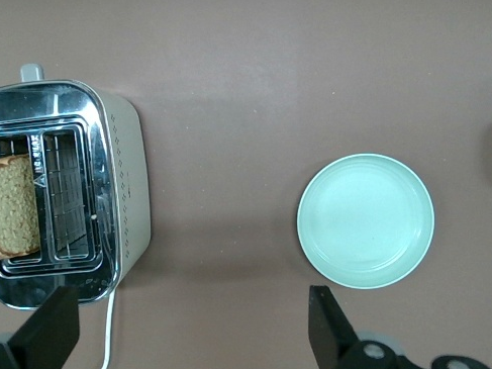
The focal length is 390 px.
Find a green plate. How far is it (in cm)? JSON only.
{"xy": [365, 214], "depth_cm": 58.3}
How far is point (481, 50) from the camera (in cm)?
58.0
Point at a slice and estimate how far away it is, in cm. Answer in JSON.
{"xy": [1, 186], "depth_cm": 39.5}
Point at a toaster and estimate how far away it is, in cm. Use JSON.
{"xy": [78, 131], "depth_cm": 41.6}
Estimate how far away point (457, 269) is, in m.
0.586
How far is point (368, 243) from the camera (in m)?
0.584
